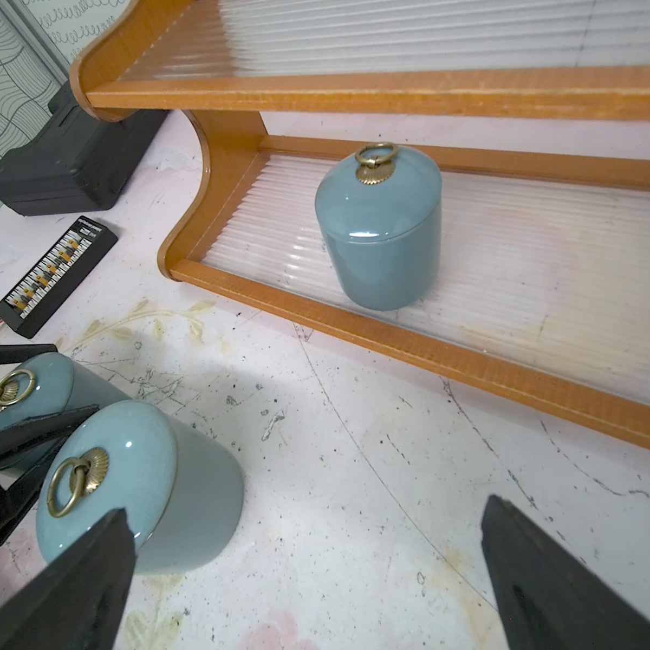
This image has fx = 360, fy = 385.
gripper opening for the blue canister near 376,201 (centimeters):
7.0
